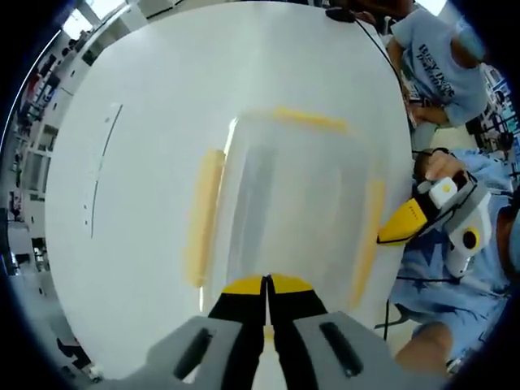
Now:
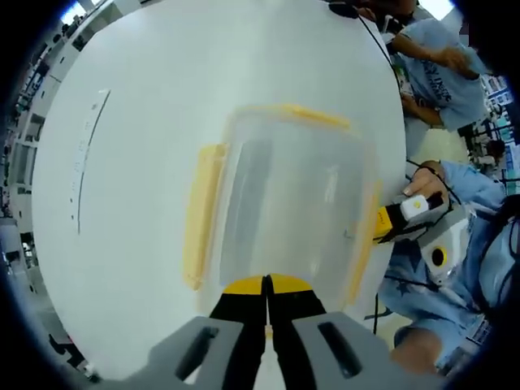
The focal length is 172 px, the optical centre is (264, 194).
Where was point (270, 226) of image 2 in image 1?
[275, 228]
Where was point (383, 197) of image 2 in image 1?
[389, 197]
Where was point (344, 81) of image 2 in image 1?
[343, 86]
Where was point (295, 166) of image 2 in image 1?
[298, 170]
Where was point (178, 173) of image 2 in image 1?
[186, 179]
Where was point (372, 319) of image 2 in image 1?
[382, 328]
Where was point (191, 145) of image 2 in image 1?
[198, 153]
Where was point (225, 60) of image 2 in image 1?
[228, 72]
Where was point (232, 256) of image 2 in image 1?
[238, 258]
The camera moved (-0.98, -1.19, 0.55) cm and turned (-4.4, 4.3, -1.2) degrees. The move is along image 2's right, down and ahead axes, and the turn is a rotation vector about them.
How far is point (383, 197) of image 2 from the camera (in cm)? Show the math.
Match in image 1: (389, 197)
Lens distortion: too large to triangulate
Depth by eye ≈ 20.2 cm
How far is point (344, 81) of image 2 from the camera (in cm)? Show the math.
Match in image 1: (343, 86)
Lens distortion: too large to triangulate
Depth by eye ≈ 20.2 cm
